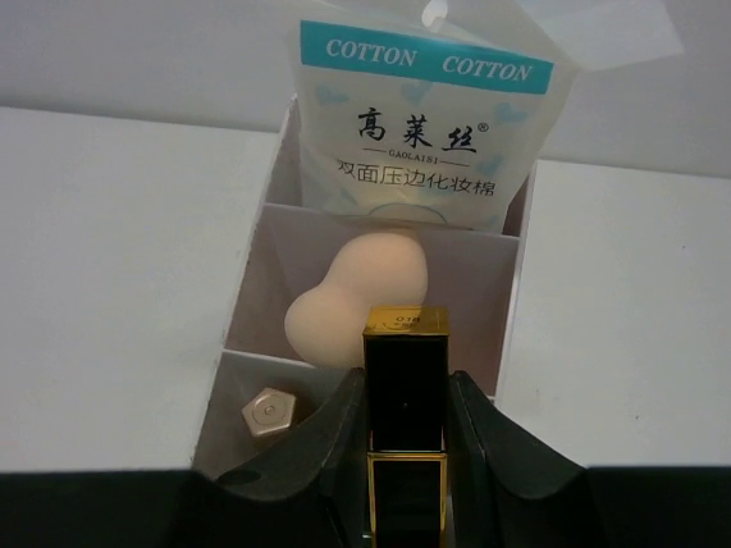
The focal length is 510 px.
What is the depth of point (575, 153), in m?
0.40
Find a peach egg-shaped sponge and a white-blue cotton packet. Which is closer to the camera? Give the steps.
Peach egg-shaped sponge: at (379, 269), depth ≈ 16.1 cm
White-blue cotton packet: at (425, 122), depth ≈ 13.1 cm
Comparison: 13.1 < 16.1
Closer: white-blue cotton packet
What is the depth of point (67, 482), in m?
0.03
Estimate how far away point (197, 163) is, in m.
0.39
